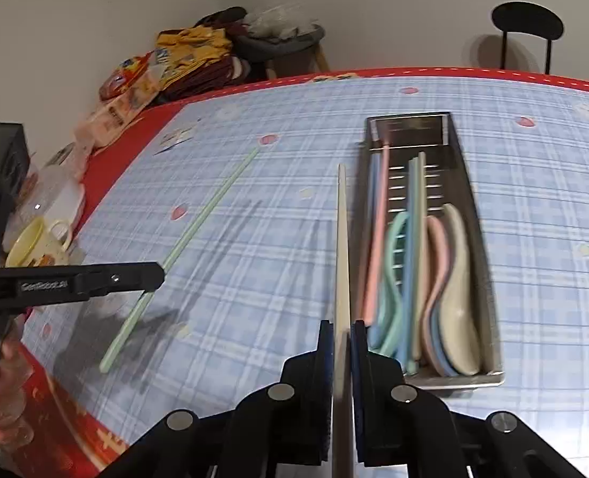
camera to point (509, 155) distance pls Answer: I'd estimate 29.6 cm.
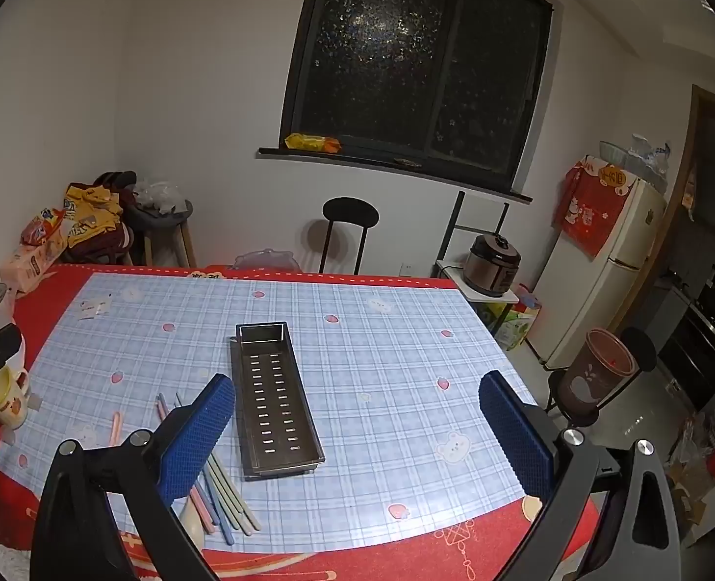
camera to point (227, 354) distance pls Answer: I'd estimate 51.1 cm.
